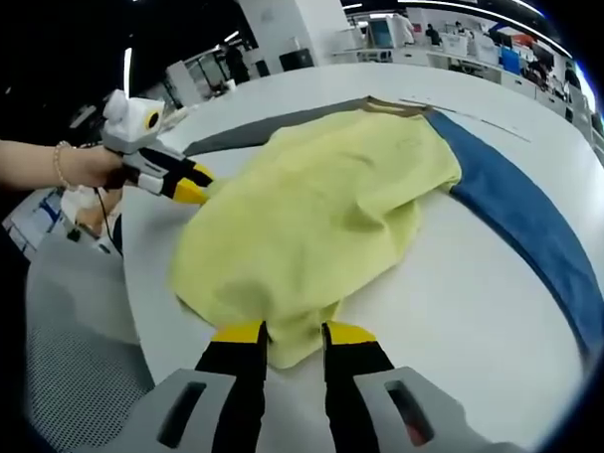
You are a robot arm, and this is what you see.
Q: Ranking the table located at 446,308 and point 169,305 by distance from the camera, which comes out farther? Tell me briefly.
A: point 169,305
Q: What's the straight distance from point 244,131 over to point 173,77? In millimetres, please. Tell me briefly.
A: I'd say 6543 millimetres.
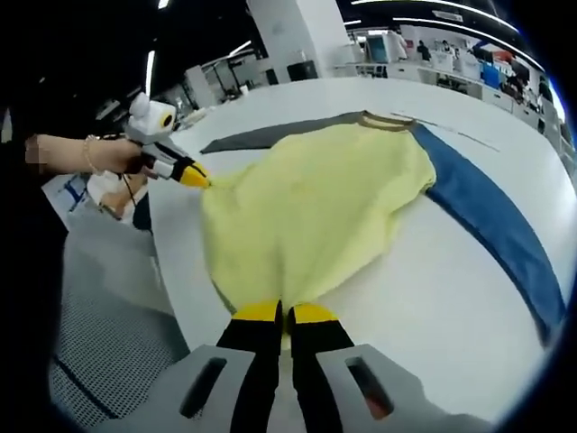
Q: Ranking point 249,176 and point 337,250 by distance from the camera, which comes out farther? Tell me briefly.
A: point 249,176
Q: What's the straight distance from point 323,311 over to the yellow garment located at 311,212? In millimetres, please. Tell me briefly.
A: I'd say 122 millimetres.
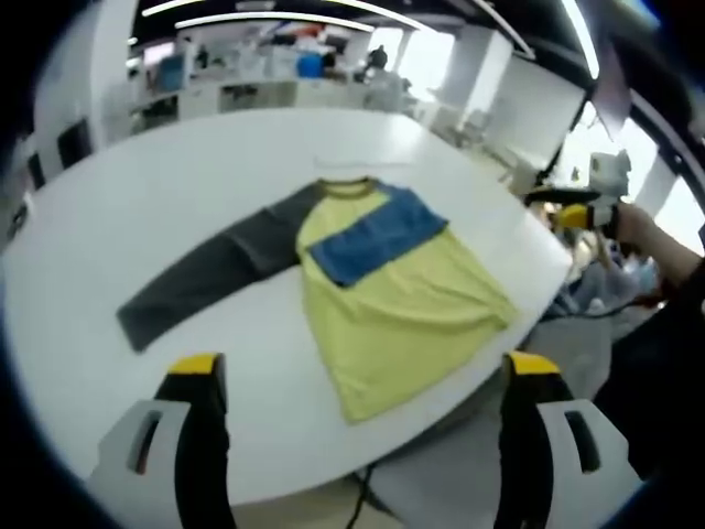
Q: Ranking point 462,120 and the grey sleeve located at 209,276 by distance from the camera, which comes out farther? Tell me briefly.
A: point 462,120
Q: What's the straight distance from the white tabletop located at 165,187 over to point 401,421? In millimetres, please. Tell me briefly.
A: I'd say 635 millimetres.
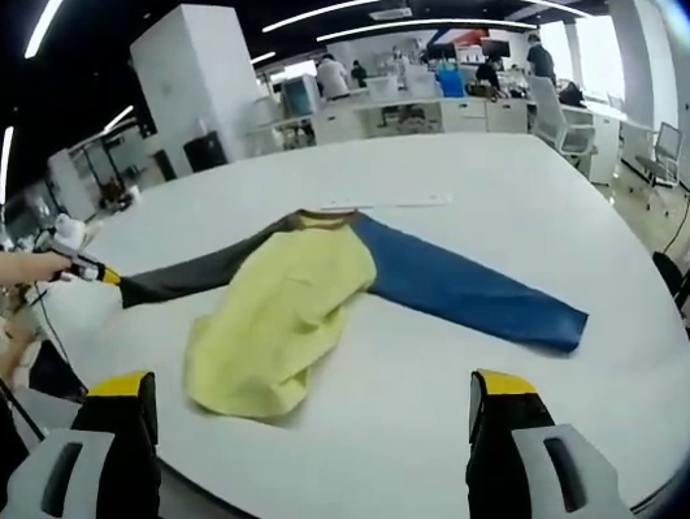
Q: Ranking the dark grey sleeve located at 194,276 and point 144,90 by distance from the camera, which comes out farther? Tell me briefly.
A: point 144,90
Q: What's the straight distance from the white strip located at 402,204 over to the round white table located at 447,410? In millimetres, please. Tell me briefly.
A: I'd say 428 millimetres.
